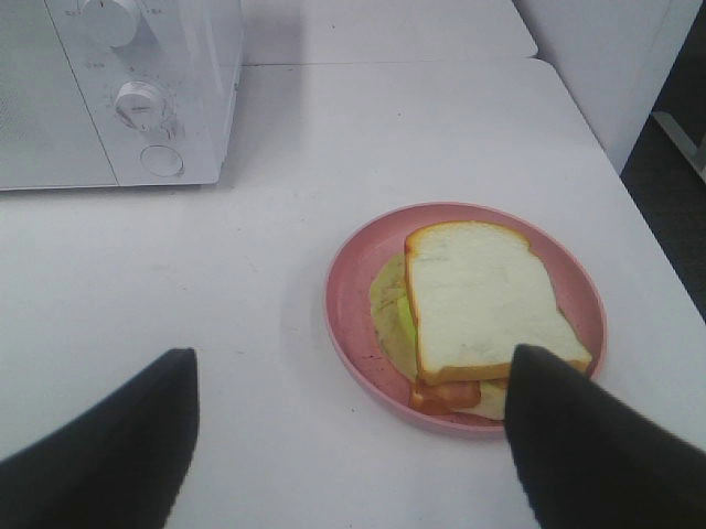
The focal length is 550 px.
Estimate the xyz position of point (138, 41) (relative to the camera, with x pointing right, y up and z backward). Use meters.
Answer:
(-0.160, 0.151, -0.416)

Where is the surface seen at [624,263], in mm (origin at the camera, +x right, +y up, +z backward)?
(236, -18, -482)

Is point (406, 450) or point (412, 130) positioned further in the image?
point (412, 130)

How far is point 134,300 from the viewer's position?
0.451m

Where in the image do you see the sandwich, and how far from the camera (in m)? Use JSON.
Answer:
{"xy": [480, 297], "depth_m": 0.391}

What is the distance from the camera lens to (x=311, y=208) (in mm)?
523

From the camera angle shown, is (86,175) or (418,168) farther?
(418,168)

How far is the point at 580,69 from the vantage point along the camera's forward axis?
0.641m

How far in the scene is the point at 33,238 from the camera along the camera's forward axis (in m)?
0.497

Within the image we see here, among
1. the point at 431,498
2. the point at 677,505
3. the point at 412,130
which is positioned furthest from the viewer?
the point at 412,130

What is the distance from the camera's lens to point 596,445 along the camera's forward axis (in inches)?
3.33

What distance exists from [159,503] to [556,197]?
0.506 metres

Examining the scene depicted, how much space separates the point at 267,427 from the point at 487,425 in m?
0.147

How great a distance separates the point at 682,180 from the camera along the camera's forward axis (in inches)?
66.64

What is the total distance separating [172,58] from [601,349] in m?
0.382

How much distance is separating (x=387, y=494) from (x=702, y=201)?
64.83 inches

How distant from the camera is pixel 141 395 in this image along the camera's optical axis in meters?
0.093

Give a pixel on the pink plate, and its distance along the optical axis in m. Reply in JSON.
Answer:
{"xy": [351, 330], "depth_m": 0.427}

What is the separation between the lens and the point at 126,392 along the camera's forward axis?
9.5 centimetres
